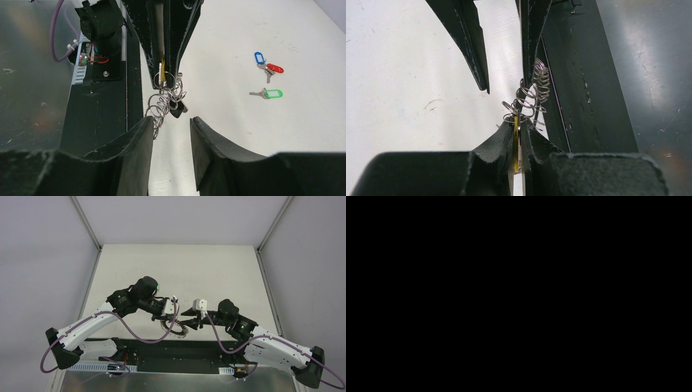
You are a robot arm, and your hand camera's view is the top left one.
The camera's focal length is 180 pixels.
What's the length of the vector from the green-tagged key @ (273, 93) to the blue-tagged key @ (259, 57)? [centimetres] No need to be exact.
12 centimeters
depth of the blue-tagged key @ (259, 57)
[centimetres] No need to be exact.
51 centimeters
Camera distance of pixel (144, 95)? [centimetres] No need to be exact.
42 centimeters
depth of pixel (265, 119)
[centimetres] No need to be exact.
41 centimeters
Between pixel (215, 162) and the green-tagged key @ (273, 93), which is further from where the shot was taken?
The green-tagged key @ (273, 93)
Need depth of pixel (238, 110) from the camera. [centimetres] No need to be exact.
41 centimeters
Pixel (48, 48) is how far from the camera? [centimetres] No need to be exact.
47 centimeters
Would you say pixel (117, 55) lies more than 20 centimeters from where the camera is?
Yes
